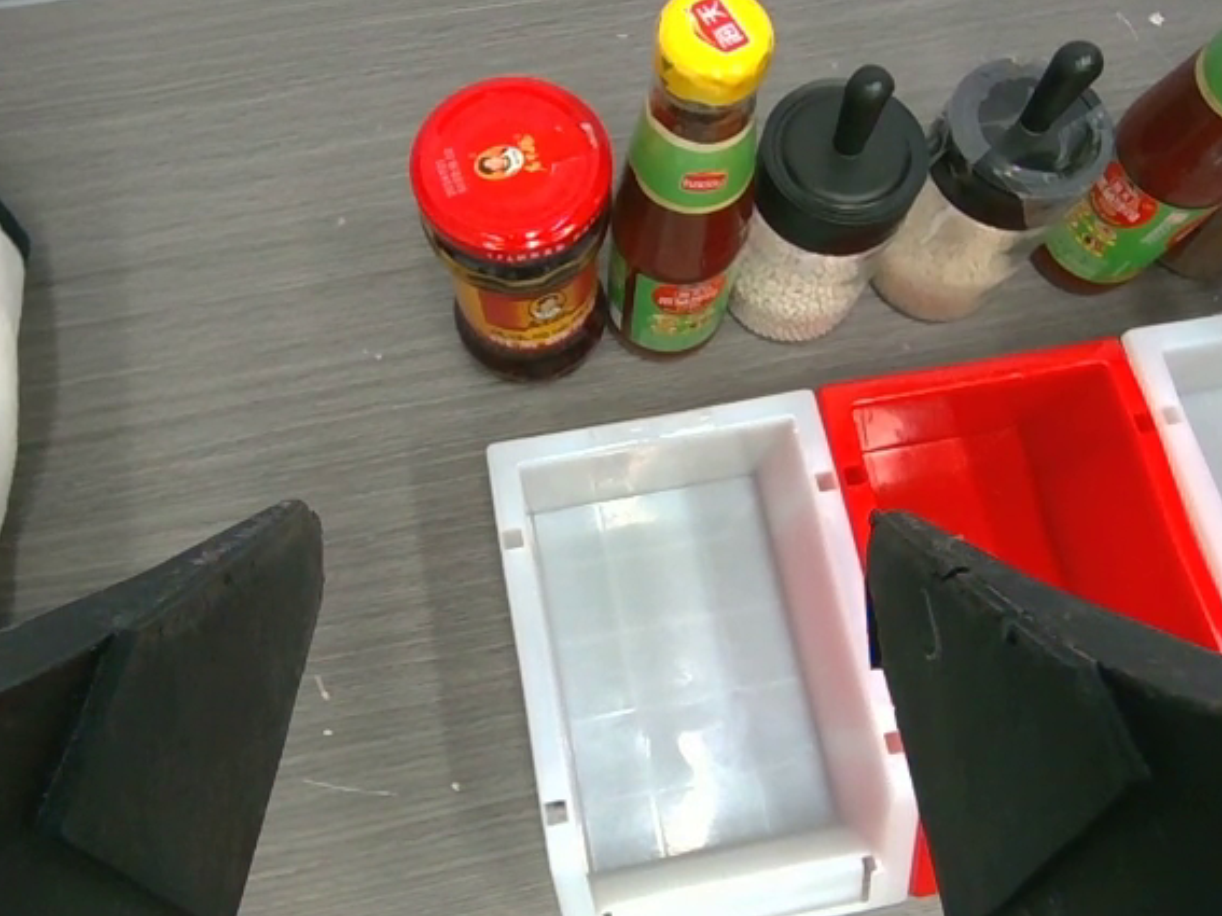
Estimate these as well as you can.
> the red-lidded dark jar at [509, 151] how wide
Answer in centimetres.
5.7
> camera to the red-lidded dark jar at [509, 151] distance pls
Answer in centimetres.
30.0
